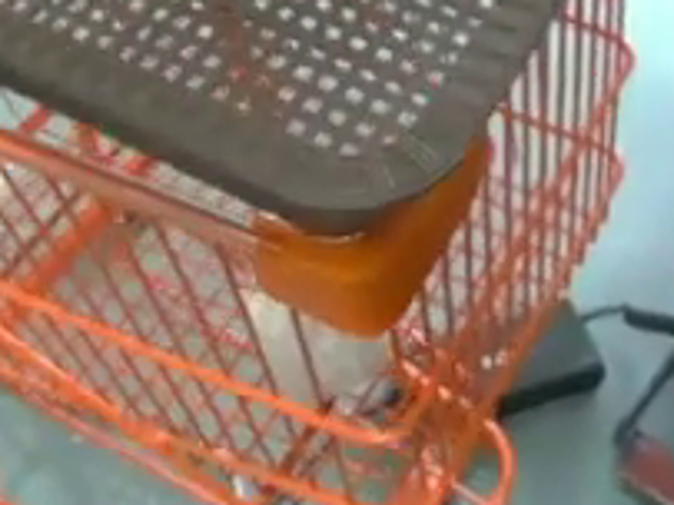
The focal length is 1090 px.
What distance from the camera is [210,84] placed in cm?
39.1

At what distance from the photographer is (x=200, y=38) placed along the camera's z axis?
40.6 centimetres

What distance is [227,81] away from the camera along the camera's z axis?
0.392 meters

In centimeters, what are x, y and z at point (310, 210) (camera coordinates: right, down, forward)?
(-0.7, -1.1, 28.6)

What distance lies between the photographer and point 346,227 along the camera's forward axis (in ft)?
0.950

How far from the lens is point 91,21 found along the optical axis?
41.2 cm

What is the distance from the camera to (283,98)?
1.269 feet

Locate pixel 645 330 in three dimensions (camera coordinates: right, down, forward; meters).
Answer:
(0.324, 0.080, 1.177)

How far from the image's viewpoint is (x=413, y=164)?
0.283 metres

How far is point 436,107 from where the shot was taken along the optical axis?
0.289 metres

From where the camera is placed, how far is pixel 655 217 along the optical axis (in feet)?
4.110
